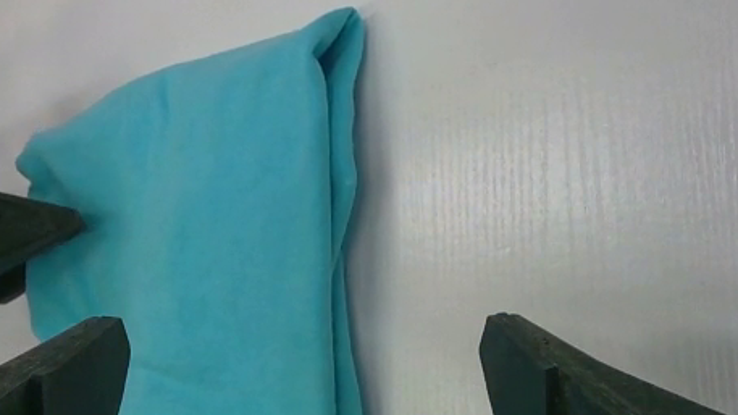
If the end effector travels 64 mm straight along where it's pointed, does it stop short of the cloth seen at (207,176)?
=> Yes
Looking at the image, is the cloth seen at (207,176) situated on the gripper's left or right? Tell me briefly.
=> Left, judging by the image.
